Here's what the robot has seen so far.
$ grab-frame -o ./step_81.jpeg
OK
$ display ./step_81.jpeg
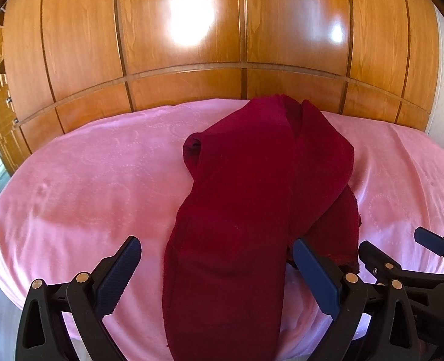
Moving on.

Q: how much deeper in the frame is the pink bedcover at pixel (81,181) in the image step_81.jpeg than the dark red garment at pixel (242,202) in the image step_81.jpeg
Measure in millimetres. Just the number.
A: 86
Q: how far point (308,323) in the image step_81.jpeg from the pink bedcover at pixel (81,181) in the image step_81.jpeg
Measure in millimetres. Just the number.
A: 428
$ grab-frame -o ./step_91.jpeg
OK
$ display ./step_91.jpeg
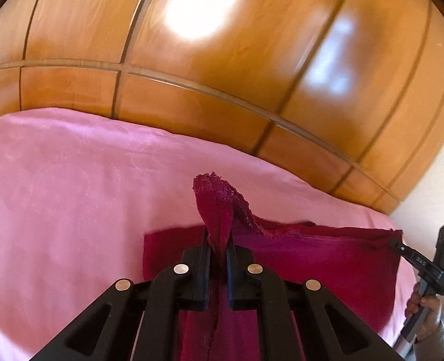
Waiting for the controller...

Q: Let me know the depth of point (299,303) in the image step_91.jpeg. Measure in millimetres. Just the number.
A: 60
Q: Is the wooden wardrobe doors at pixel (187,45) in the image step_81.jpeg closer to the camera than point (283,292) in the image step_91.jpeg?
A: No.
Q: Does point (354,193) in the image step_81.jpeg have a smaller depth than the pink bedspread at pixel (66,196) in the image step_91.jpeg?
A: No.
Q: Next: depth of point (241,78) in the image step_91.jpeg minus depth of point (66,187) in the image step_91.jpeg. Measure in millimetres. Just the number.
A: 180
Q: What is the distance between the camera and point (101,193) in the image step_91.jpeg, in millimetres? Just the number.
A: 236
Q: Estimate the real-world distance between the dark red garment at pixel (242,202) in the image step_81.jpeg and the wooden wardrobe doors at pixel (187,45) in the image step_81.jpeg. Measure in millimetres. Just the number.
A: 529
